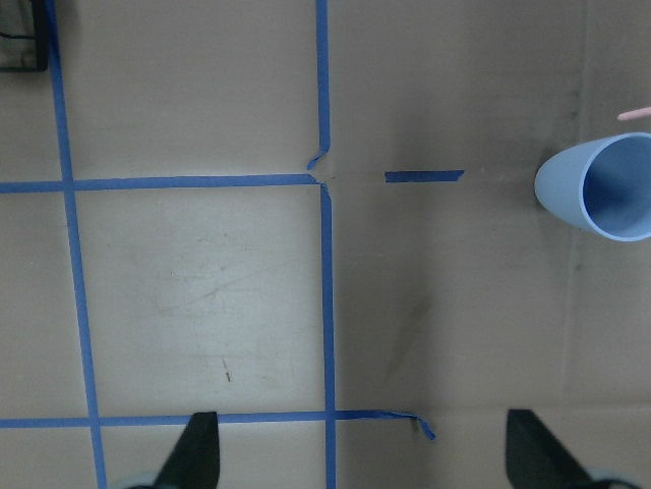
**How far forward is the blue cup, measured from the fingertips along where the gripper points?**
11.3 inches.

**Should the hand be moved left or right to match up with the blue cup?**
Right.

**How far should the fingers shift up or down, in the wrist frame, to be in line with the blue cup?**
3.3 inches up.

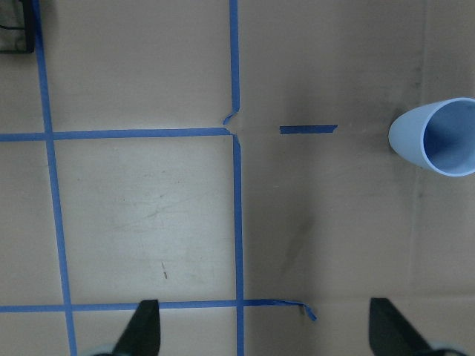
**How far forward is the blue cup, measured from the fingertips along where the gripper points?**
11.2 inches.

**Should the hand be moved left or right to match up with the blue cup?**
Right.

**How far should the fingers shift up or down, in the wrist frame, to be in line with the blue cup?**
3.2 inches up.

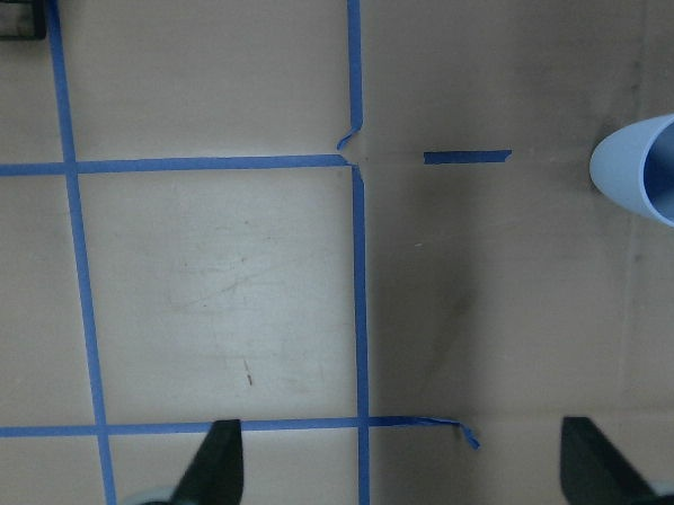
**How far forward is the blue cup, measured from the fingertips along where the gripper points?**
11.1 inches.

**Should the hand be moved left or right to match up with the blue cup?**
Right.

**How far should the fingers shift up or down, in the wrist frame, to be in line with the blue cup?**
3.4 inches up.

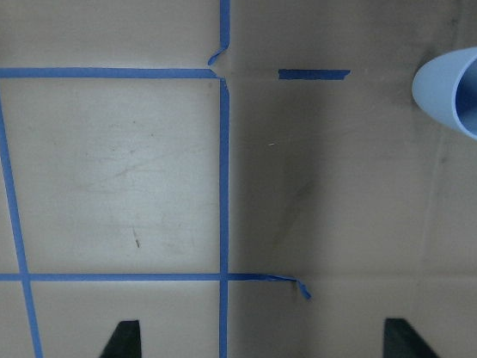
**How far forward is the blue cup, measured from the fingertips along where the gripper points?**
9.9 inches.

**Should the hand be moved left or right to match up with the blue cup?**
Right.

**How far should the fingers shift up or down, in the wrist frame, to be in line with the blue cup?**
5.0 inches up.

